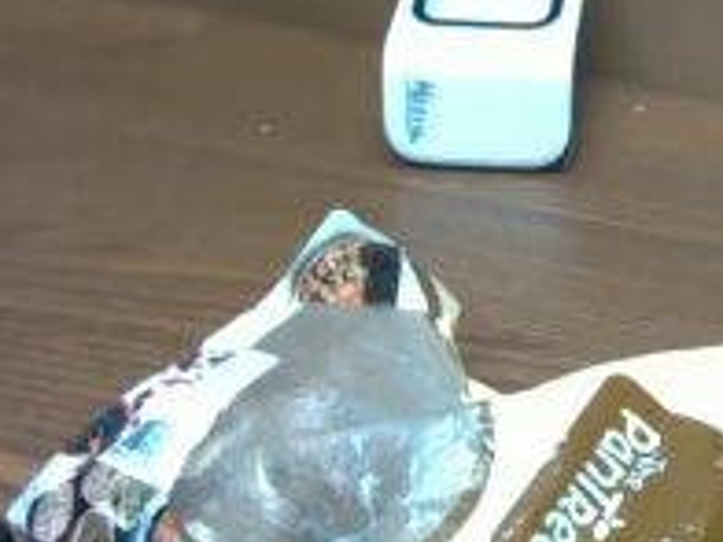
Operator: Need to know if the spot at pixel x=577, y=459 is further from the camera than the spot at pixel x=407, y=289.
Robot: no
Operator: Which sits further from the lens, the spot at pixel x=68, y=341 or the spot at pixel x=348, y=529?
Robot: spot at pixel x=68, y=341
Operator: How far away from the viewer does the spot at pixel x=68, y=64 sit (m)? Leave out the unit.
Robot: 0.737
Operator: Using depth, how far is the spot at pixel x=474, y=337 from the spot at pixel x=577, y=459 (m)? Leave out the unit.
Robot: 0.150
